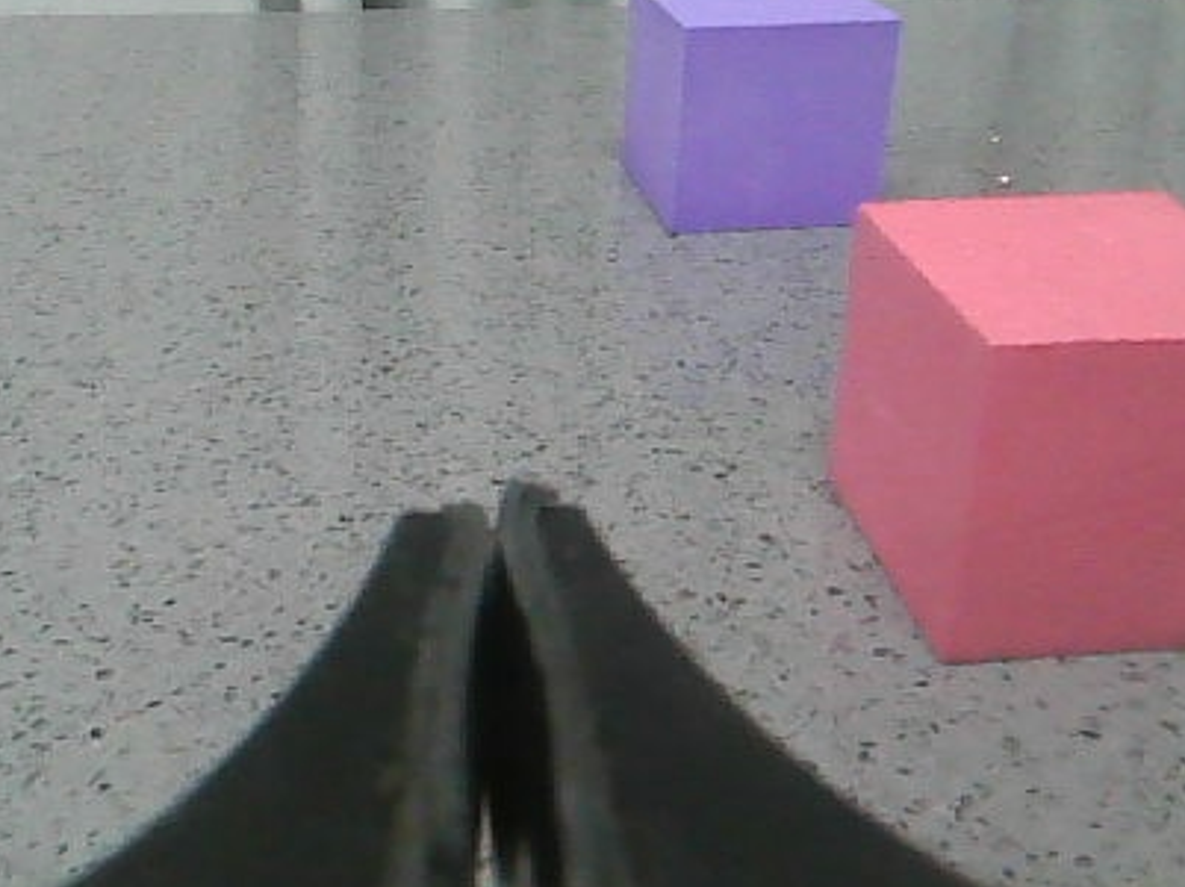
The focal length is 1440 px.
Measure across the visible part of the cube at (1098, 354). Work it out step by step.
Physical span: about 8.1 cm
Edges: (1098, 195), (1098, 649)
Span in the image = 649 - 195 = 454 px
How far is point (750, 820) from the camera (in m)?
0.072
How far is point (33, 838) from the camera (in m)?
0.204
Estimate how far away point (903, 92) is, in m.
0.535
